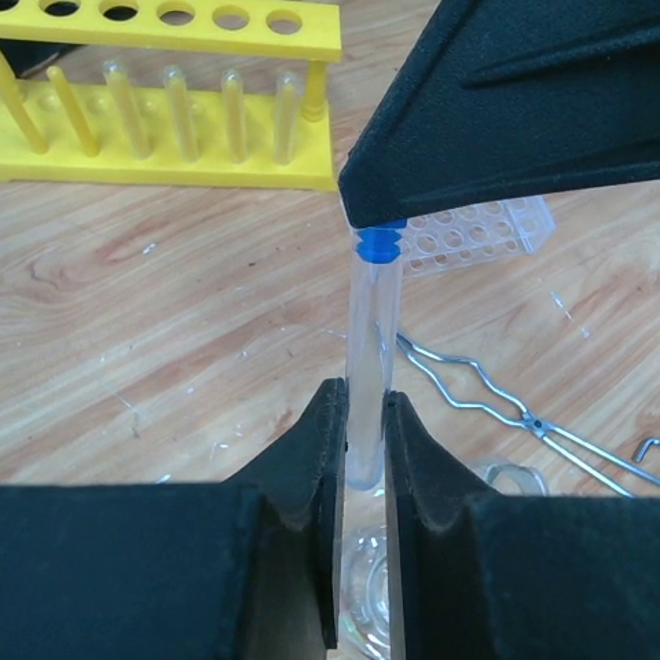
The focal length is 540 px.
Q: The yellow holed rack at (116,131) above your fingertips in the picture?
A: Yes
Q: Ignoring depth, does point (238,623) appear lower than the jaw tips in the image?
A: Yes
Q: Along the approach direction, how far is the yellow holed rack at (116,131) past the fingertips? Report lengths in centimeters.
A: 26 centimeters
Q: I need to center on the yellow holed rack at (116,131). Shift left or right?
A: Left
